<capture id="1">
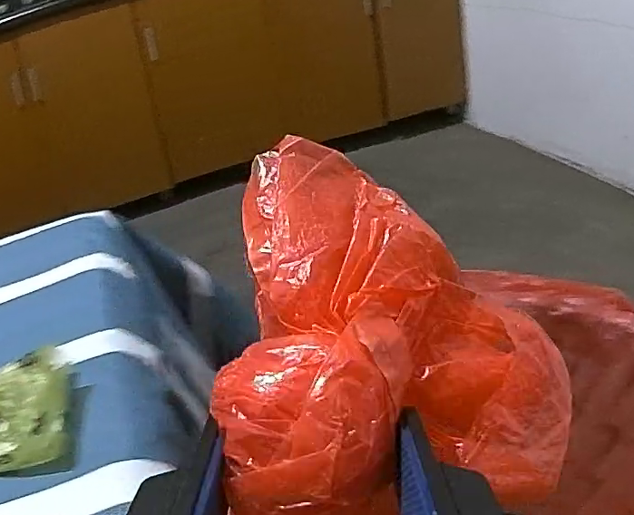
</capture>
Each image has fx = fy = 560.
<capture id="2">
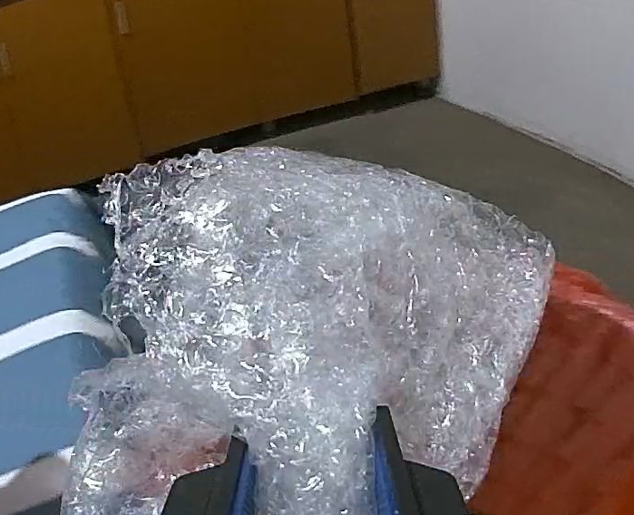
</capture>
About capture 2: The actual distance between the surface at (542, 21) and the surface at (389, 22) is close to 59.1 cm.
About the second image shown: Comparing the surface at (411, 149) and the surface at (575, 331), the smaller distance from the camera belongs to the surface at (575, 331).
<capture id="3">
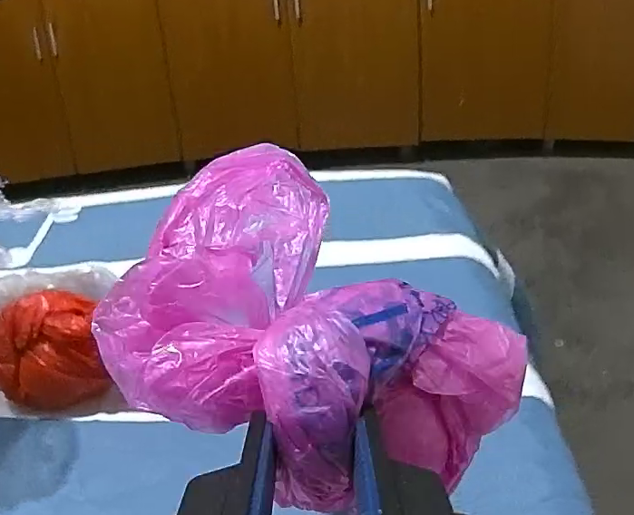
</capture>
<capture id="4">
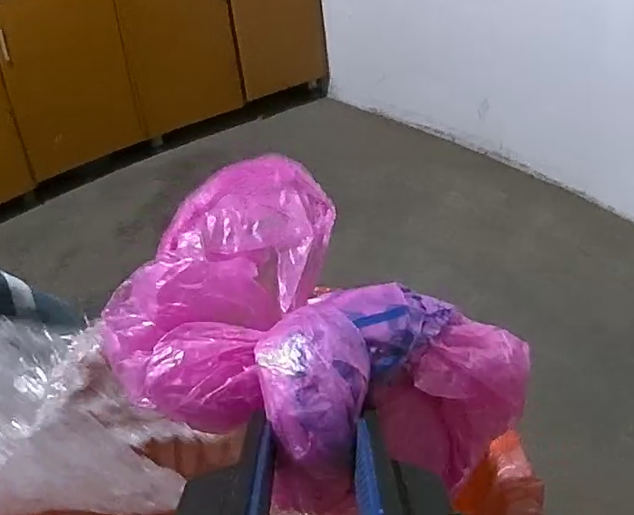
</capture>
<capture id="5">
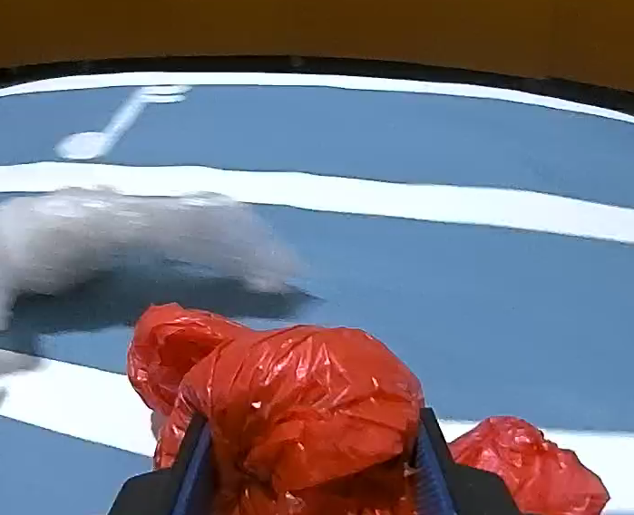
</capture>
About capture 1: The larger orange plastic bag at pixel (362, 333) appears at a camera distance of 11.8 cm.
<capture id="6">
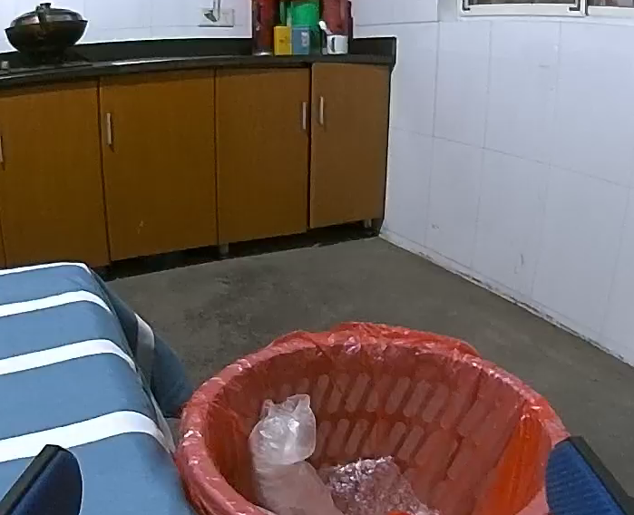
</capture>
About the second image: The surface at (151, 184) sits 16.1 cm from the camera.
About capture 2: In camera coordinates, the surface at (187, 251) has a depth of 14.1 cm.
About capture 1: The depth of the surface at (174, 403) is 35.3 cm.
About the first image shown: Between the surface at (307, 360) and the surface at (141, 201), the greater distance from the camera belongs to the surface at (141, 201).
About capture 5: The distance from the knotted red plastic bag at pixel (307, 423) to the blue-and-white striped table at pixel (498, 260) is 15.3 cm.
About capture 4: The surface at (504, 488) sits 21.5 cm from the camera.
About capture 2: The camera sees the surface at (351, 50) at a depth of 190.2 cm.
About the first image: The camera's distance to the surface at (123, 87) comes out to 161.7 cm.
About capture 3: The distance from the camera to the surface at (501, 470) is 22.5 cm.
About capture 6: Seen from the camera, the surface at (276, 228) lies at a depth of 220.3 cm.
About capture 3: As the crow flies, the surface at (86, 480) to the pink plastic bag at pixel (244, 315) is 16.2 cm.
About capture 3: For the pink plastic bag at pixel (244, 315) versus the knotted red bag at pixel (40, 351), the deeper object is the knotted red bag.
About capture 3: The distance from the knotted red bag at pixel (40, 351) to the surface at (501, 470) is 23.4 cm.
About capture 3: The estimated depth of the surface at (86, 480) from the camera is 23.4 cm.
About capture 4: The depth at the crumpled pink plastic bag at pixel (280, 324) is 12.6 cm.
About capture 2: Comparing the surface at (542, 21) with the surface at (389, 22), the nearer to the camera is the surface at (542, 21).
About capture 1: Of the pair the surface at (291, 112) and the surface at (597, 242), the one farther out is the surface at (291, 112).
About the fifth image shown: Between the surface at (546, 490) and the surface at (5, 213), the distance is 18.8 cm.
